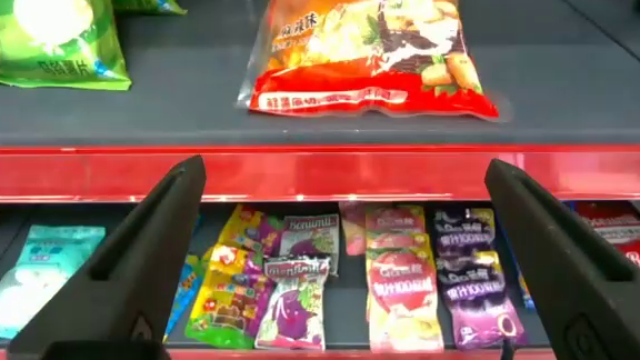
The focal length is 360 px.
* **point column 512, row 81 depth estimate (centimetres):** 29.8
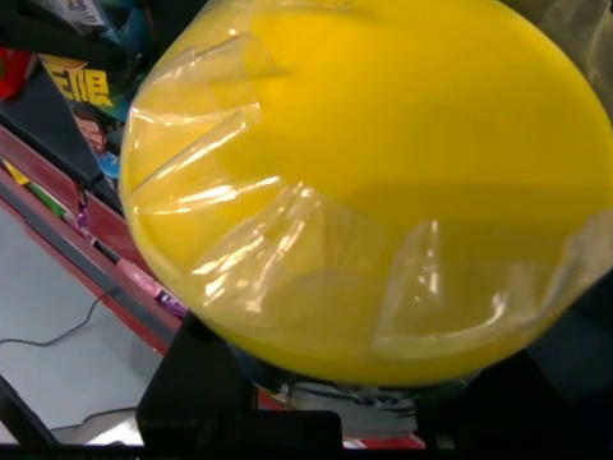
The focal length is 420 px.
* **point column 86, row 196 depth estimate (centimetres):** 38.0
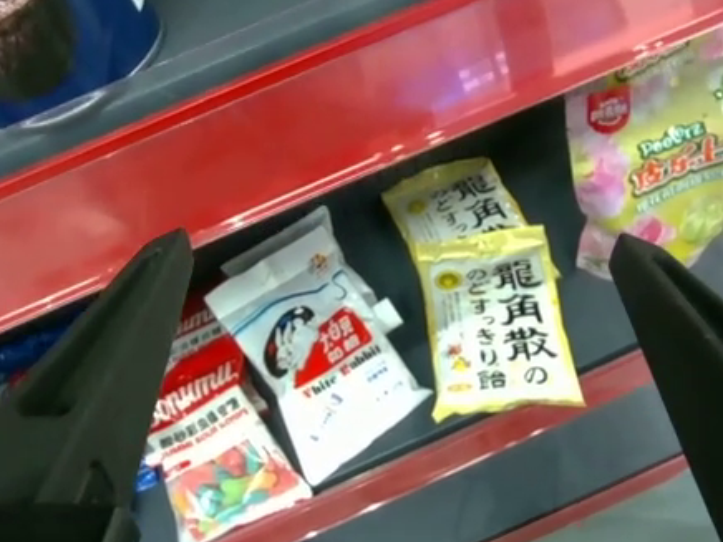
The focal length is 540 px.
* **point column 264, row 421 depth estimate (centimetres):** 51.8
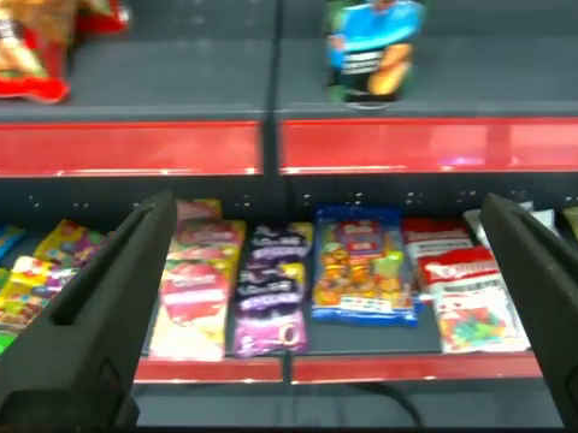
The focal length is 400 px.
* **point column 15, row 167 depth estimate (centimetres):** 30.6
